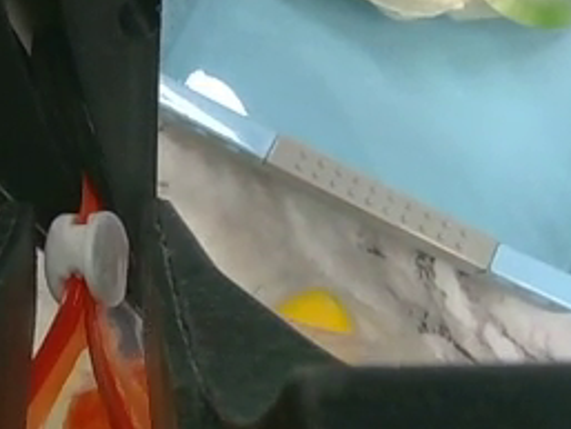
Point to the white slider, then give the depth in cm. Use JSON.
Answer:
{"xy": [87, 258], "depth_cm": 14.8}

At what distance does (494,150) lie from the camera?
394 millimetres

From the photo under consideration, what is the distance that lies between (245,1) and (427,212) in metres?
0.143

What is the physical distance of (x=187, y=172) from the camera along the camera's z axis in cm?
37.4

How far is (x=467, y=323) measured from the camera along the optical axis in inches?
15.06

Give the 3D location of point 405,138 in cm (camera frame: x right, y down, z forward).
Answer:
(5.0, -3.3, 38.9)

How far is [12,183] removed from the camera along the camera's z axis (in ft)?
0.463

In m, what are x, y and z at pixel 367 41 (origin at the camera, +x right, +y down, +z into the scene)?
(0.036, -0.077, 0.393)

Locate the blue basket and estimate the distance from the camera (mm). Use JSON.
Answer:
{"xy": [474, 145], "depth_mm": 394}

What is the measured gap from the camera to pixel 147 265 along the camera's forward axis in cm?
12.0

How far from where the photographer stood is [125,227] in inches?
6.20

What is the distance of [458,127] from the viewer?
394 millimetres

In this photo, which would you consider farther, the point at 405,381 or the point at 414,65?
the point at 414,65

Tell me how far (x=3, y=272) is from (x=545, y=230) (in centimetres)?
31.8

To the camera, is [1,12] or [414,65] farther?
[414,65]

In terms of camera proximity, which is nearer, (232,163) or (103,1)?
(103,1)

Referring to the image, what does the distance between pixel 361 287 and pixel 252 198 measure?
0.188 feet

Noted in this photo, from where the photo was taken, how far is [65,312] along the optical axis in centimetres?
15.1

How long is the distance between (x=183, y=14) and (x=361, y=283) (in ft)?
0.441
